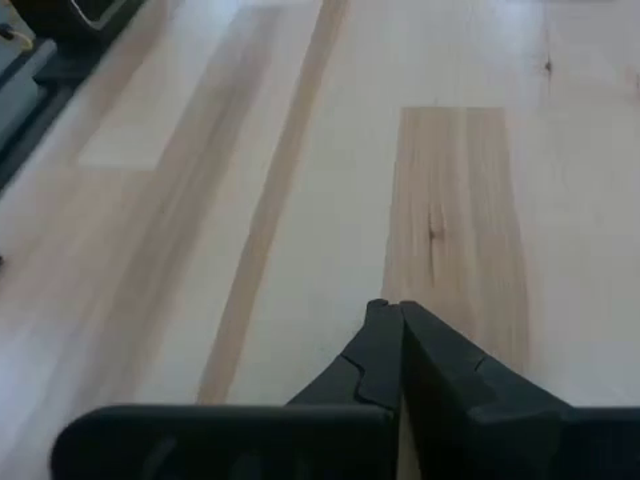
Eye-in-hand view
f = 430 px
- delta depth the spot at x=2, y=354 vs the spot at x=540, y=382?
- about 2.7 centimetres
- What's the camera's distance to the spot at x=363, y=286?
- about 12.1 centimetres
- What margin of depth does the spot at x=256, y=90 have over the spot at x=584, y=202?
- about 5.4 centimetres
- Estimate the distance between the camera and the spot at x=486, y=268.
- about 11.9 centimetres
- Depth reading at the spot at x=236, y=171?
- about 15.5 centimetres
